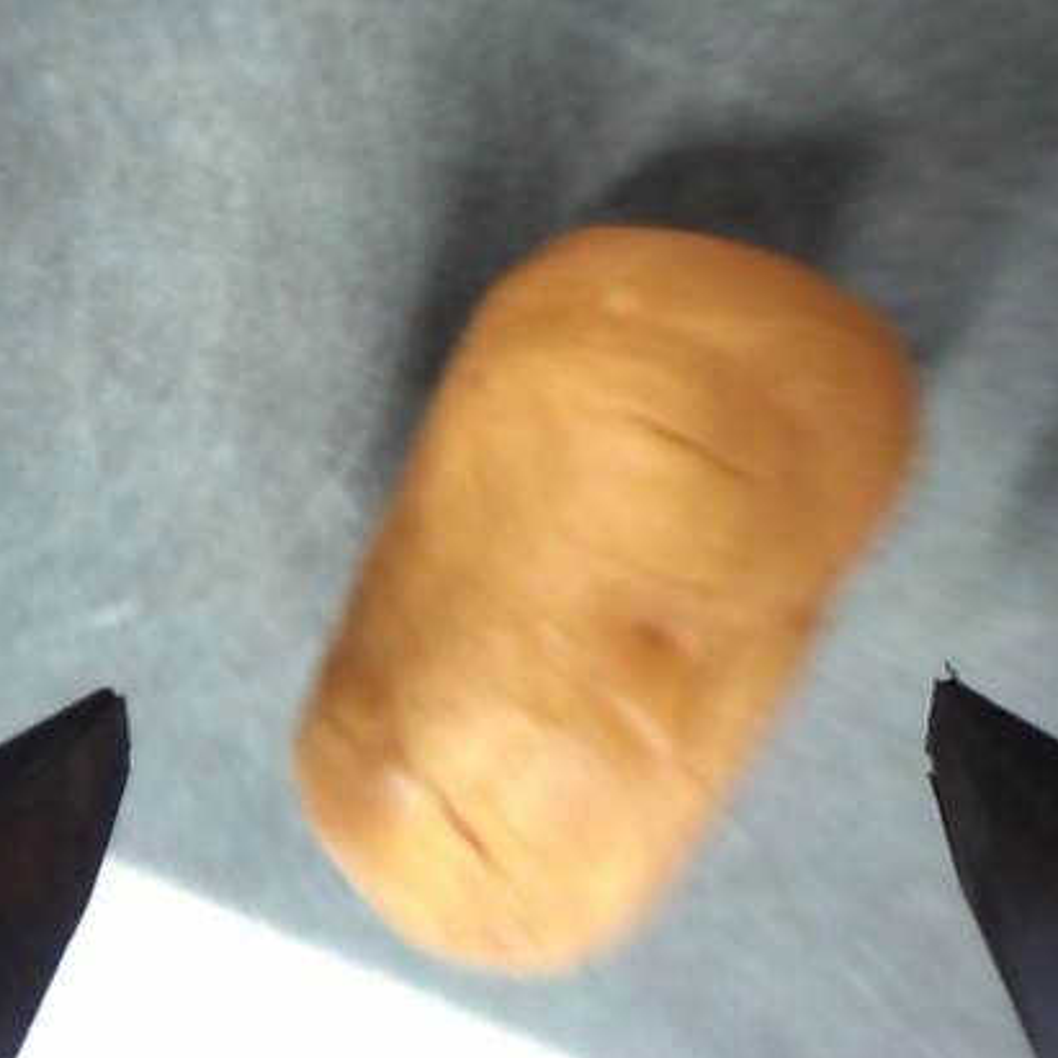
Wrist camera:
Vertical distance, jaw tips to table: 3.9 centimetres.
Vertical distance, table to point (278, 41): 0.0 centimetres.
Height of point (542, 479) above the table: 4.7 centimetres.
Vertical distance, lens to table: 14.6 centimetres.
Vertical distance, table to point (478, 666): 5.0 centimetres.
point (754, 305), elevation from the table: 3.8 centimetres.
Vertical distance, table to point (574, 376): 4.4 centimetres.
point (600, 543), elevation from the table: 4.8 centimetres.
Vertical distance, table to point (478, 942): 4.9 centimetres.
